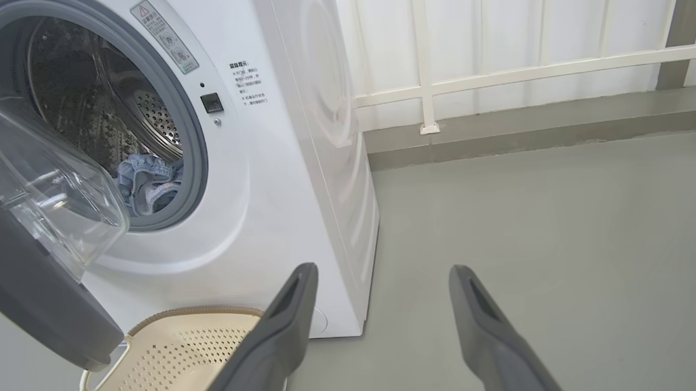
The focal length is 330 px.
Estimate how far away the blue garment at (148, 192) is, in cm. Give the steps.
Real size ≈ 9.3 cm
Edge pixels: (147, 215), (150, 155)
Apparent size = √((150 − 147)² + (215 − 155)²) = 60 px
Distance from the camera = focal length × real size ÷ apparent size = 330 × 9.3 ÷ 60 = 51.2 cm
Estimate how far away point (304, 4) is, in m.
0.454
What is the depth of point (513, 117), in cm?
115.2
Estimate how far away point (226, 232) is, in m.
0.497
